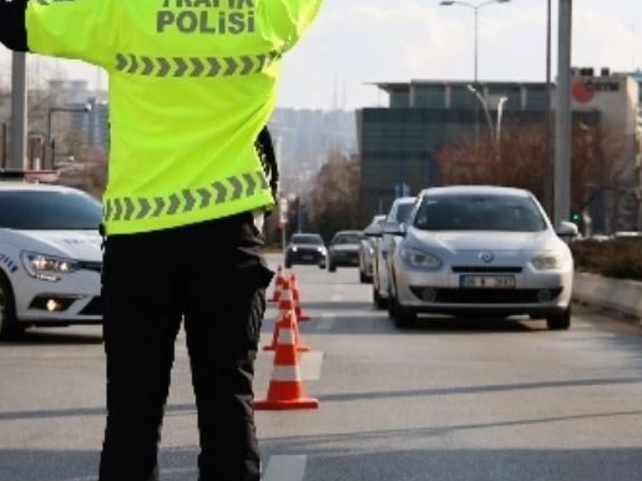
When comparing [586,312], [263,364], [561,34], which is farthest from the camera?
[561,34]

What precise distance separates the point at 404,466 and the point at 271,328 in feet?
44.3

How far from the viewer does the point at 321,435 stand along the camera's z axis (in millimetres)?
11397

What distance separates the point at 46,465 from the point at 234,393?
11.1 ft

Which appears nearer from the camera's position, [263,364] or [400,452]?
[400,452]

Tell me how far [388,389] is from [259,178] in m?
7.93

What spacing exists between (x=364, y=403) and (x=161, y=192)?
22.6 ft

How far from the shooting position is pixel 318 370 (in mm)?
16392

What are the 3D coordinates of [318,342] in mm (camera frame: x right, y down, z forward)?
(-23, 921, 20739)

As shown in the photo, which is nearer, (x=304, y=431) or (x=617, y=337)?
(x=304, y=431)

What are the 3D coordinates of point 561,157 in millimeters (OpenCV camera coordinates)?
(6229, -2150, 59349)

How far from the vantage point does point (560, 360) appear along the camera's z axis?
59.3 ft

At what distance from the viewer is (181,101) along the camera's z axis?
22.3ft

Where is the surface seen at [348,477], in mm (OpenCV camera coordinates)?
(114, 993, 9580)

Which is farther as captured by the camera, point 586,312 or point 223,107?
point 586,312

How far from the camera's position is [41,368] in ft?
52.8

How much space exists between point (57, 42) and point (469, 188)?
1930cm

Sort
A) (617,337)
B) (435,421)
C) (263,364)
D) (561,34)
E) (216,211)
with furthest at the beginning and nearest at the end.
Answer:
(561,34)
(617,337)
(263,364)
(435,421)
(216,211)

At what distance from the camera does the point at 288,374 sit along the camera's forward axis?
13.0 meters

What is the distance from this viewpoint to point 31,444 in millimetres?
10762

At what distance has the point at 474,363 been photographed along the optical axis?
17591mm

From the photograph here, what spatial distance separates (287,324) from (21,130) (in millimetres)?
48462

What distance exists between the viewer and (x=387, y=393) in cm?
1429
